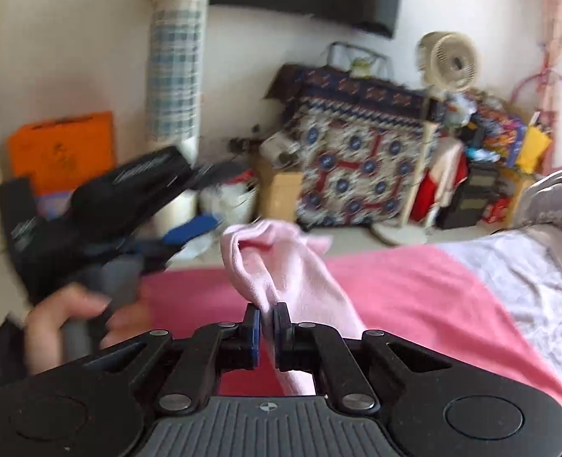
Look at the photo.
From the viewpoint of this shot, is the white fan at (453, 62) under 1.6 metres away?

yes

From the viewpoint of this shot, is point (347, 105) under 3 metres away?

yes

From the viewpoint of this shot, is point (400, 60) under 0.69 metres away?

no

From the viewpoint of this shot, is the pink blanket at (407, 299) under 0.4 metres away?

yes

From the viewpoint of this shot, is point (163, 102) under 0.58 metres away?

no

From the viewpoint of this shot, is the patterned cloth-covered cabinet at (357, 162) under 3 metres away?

yes

